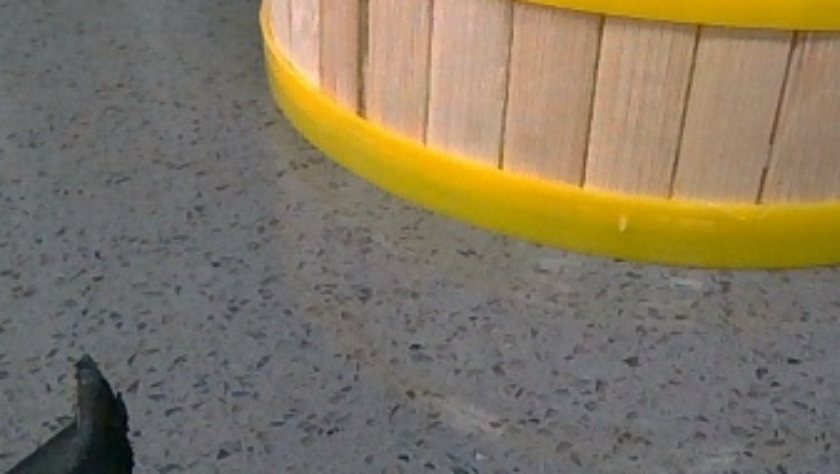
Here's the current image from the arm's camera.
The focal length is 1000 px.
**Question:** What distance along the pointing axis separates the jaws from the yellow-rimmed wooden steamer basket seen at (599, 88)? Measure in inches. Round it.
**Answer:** 4 in more.

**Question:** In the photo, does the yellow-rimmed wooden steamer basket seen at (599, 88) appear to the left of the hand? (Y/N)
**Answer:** N

